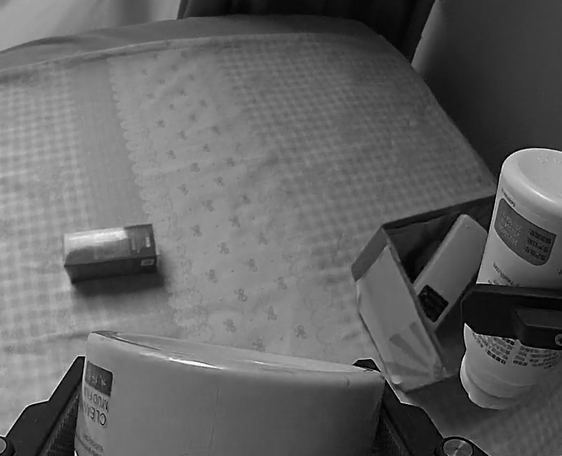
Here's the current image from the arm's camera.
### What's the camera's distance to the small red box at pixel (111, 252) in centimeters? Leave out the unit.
41.5

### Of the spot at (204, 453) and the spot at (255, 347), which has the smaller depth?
spot at (204, 453)

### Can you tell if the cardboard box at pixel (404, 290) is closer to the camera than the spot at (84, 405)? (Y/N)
N

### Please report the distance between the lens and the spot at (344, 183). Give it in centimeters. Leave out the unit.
58.1

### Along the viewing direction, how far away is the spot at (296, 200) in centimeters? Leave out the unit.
54.8

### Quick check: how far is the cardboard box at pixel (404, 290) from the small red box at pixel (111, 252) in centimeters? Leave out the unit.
30.4

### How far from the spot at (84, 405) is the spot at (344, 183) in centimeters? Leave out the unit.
53.6

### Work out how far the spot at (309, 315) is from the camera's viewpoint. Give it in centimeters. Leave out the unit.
47.1

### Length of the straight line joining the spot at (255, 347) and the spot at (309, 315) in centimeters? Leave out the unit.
7.2

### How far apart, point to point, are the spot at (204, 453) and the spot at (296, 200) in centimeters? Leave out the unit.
49.5

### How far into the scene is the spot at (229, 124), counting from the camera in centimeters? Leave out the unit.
59.7

